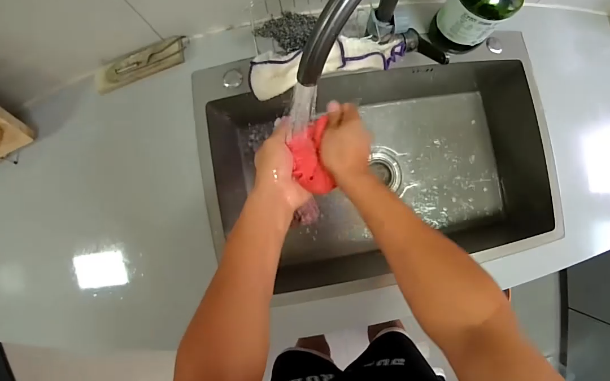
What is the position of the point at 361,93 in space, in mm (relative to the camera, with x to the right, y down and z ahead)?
(128, -224, 769)

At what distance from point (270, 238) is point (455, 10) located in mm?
448

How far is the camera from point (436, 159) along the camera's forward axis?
77.6 cm

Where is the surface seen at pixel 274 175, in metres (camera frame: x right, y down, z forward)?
(-0.039, -0.018, 0.440)

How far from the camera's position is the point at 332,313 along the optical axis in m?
1.526

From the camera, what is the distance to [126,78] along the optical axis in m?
0.580

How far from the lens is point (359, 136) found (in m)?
0.474

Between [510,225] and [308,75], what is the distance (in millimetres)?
673

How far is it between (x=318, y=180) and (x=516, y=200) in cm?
54.4

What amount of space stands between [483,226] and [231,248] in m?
0.638

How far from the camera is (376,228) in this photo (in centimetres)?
41.2

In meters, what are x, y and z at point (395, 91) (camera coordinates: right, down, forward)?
(0.208, -0.233, 0.767)

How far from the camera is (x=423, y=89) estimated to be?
76.4 centimetres

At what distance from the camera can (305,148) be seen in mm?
458

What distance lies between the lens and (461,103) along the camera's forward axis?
0.772 meters

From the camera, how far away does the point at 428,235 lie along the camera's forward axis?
374 mm
